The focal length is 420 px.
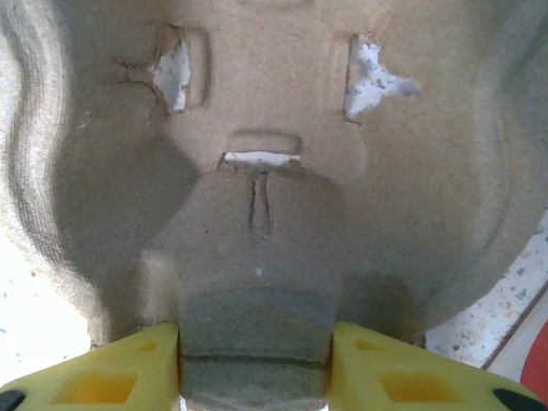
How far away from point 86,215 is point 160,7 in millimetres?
53

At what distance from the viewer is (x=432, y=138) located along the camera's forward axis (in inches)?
3.51

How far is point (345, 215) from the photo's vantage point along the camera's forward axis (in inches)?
4.15

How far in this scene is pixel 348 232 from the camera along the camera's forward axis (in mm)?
100

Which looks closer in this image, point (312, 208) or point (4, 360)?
point (312, 208)

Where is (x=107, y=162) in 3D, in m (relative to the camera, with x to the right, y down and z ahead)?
(-0.036, -0.009, 0.088)

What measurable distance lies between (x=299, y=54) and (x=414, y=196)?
4.7 cm

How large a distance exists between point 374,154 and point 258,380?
62mm

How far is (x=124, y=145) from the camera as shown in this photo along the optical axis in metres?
0.09

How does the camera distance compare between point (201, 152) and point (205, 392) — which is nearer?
point (205, 392)

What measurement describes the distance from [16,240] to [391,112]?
8.8cm

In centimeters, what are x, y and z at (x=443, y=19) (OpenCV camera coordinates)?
(3.3, -3.6, 8.2)

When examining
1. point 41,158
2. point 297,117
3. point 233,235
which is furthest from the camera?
point 297,117

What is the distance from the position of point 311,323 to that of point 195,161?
54 millimetres

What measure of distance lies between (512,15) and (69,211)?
0.285ft

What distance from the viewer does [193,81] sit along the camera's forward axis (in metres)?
0.11

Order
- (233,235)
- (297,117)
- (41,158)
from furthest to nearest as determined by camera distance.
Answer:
(297,117) > (233,235) > (41,158)

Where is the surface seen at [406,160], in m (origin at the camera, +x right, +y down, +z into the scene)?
(0.030, -0.010, 0.098)

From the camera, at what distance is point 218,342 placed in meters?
0.09

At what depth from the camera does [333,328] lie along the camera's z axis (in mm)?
88

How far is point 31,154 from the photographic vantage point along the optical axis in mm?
73

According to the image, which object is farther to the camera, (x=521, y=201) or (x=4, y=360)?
(x=4, y=360)

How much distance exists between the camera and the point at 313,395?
8.7cm
